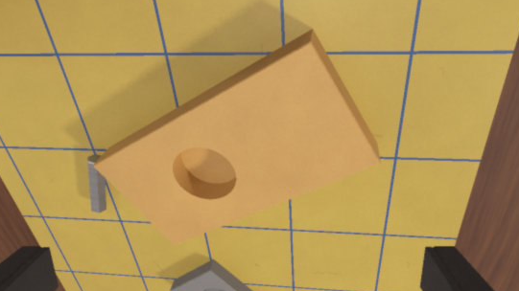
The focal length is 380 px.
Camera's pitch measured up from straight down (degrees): 34
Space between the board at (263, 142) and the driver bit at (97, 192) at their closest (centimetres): 0.5
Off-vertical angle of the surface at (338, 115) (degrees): 90
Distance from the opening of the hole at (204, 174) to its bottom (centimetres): 1.3
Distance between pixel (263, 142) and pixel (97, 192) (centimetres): 10.5
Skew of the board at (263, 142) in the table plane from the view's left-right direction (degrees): 34
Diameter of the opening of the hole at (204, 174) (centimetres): 3.1
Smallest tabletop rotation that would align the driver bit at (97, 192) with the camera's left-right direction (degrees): 78
